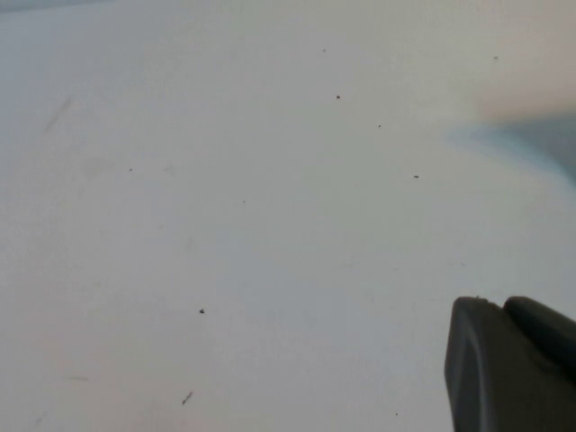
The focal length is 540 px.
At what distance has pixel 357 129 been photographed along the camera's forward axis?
0.364 meters

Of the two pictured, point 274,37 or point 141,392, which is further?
point 274,37

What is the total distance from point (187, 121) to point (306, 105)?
0.086 meters

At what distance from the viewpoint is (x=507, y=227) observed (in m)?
0.290

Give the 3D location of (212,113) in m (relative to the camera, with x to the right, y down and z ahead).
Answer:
(-0.052, -0.079, 0.392)

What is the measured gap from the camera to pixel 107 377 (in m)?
0.264

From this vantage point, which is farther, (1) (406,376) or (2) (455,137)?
(2) (455,137)

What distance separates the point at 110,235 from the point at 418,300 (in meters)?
0.183

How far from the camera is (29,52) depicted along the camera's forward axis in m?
0.483

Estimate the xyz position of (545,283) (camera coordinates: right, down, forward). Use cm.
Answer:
(12.5, 2.9, 26.2)

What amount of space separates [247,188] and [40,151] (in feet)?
0.517

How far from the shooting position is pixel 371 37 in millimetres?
434

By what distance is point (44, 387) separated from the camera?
0.872 ft

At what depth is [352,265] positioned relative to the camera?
29.0 cm

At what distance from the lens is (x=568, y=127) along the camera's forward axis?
1.106 ft

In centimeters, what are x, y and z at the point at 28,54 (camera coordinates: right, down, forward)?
(-22.5, -14.8, 48.1)

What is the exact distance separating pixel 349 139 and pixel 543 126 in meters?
0.119

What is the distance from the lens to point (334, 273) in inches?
11.34

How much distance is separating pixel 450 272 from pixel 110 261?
0.189 meters

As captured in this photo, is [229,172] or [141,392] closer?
[141,392]

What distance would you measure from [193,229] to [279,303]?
77mm
